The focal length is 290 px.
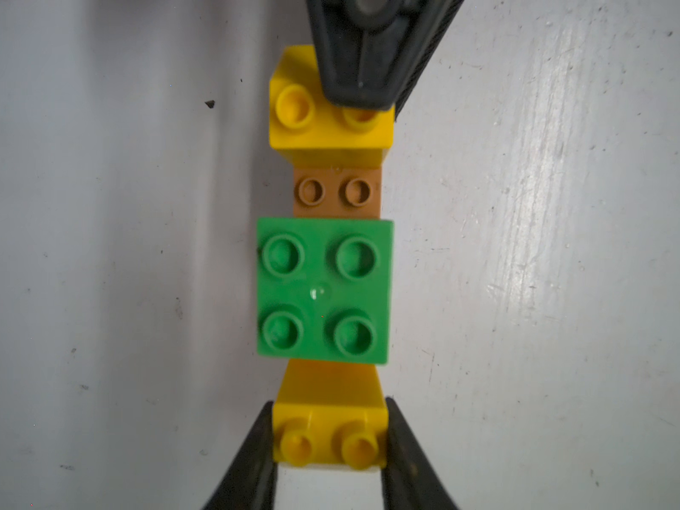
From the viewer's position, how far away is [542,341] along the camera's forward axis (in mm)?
159

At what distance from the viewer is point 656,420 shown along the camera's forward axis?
6.29 inches

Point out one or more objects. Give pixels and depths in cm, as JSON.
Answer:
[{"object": "green brick", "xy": [322, 291], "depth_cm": 8.1}, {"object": "brown bar", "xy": [335, 192], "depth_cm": 8.7}]

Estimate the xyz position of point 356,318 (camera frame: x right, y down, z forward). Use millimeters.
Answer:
(4, 16, 79)

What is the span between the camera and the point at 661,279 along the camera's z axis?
0.494ft

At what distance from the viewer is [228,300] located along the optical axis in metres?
0.17

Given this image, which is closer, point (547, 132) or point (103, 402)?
point (547, 132)

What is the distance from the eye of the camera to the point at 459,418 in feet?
0.55

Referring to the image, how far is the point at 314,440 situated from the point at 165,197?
0.507ft

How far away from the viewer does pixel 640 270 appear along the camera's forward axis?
0.495ft

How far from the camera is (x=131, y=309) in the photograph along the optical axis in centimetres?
17.8

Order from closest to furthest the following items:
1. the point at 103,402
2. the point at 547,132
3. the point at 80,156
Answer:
the point at 547,132 < the point at 80,156 < the point at 103,402

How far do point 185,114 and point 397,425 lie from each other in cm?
17.7

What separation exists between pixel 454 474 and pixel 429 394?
0.05 m

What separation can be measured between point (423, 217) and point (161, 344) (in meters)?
0.18

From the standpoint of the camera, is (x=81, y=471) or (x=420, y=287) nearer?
(x=420, y=287)

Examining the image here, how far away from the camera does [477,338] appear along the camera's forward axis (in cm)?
16.2

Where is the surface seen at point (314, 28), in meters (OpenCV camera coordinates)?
(-0.005, -0.044, 0.058)
